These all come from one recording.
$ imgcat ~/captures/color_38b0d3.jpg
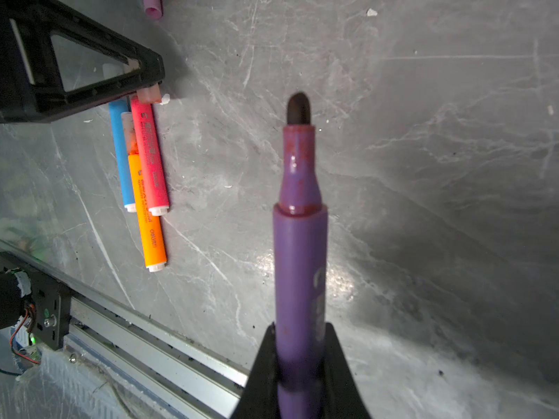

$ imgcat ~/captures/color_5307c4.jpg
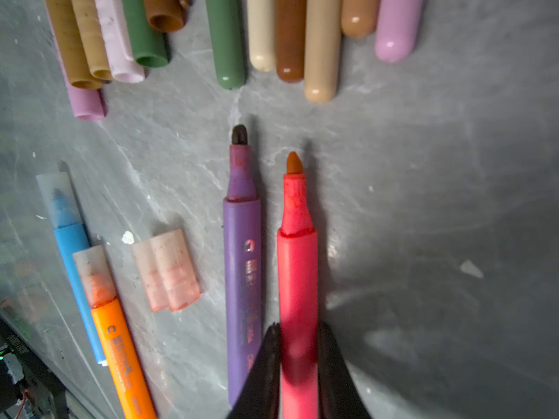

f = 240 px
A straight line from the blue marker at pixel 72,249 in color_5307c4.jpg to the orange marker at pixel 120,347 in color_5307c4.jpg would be 72 millimeters long.
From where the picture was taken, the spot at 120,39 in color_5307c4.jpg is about 104 millimeters away.
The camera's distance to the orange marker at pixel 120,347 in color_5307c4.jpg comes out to 174 millimeters.
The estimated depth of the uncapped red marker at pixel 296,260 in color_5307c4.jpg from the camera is 81 millimeters.
